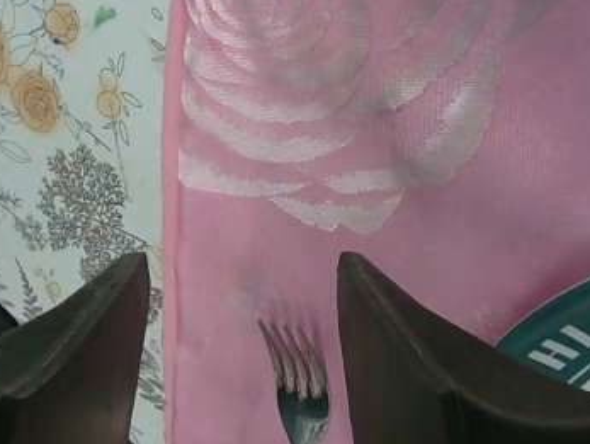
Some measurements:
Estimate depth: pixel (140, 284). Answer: 5.4 inches.
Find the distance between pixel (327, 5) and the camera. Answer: 7.8 inches.
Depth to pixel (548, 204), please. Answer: 7.6 inches.
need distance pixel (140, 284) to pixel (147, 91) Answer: 5.3 inches.
